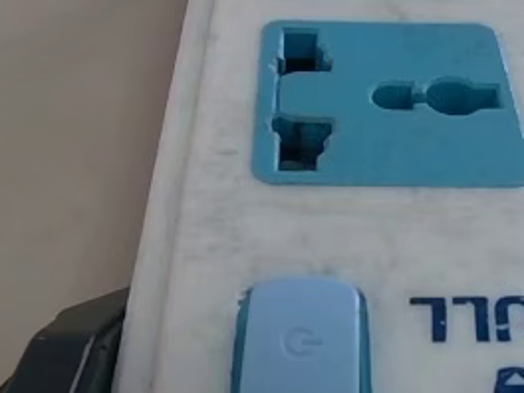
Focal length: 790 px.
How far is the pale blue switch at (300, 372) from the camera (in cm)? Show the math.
Real size ≈ 1.3 cm
Opposite edges: (231, 372), (370, 372)
Apparent size = 370 - 231 = 139 px
Distance from the camera = focal length · real size / apparent size = 790 · 1.3 / 139 = 7.4 cm
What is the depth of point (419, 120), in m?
0.099
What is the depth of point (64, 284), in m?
0.126
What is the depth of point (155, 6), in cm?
17.9
